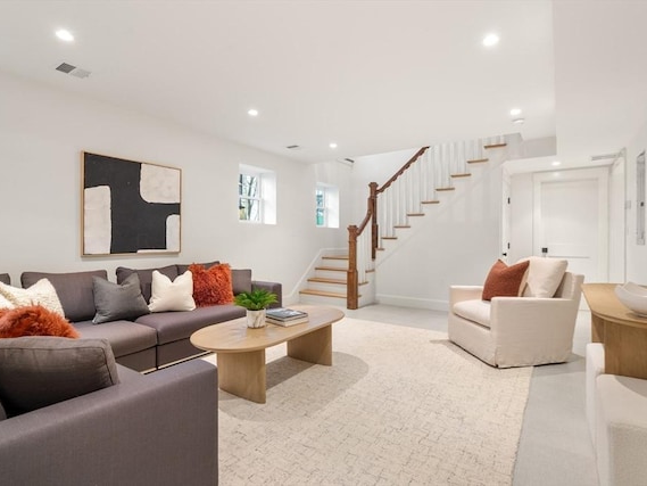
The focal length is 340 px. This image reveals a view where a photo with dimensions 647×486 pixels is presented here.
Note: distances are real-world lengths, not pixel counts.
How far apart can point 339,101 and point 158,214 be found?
2272 mm

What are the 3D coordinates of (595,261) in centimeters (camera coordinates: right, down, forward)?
(393, 26, 473)

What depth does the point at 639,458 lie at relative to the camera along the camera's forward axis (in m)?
1.19

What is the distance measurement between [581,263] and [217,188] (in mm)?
5262

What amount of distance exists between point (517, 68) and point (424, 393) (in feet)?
8.32

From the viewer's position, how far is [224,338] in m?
2.33

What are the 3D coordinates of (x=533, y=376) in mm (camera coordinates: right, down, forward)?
(1701, 1074, 2663)

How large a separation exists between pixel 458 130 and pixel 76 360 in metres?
4.08

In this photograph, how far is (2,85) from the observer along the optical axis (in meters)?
2.80

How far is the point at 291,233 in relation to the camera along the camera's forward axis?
18.5ft

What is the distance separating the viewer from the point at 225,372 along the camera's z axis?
2510 millimetres

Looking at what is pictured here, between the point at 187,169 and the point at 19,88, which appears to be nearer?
the point at 19,88

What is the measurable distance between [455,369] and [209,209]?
3.33m

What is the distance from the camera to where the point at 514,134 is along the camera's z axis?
15.1 ft

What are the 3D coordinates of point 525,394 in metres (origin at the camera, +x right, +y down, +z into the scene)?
(1.45, 1.08, 2.36)

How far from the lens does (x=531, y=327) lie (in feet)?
9.27

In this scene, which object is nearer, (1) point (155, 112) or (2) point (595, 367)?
(2) point (595, 367)

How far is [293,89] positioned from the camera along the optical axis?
3000 millimetres

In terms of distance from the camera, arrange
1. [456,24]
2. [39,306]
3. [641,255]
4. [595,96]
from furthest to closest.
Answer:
[641,255] → [595,96] → [456,24] → [39,306]

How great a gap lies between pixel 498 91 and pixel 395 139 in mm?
1605

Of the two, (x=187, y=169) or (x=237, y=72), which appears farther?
(x=187, y=169)

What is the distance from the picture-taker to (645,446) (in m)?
1.18

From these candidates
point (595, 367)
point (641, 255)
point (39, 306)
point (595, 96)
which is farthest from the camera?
point (641, 255)
